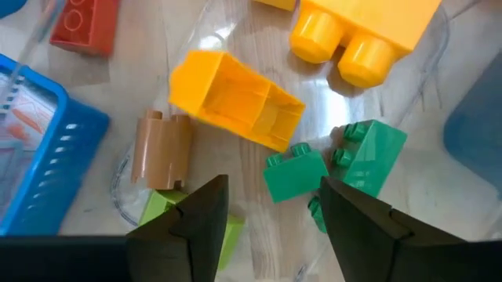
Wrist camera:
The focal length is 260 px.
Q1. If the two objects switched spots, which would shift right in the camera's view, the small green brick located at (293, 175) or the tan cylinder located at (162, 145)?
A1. The tan cylinder

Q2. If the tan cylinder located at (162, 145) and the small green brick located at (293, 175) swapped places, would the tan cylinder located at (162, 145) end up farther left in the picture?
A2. No

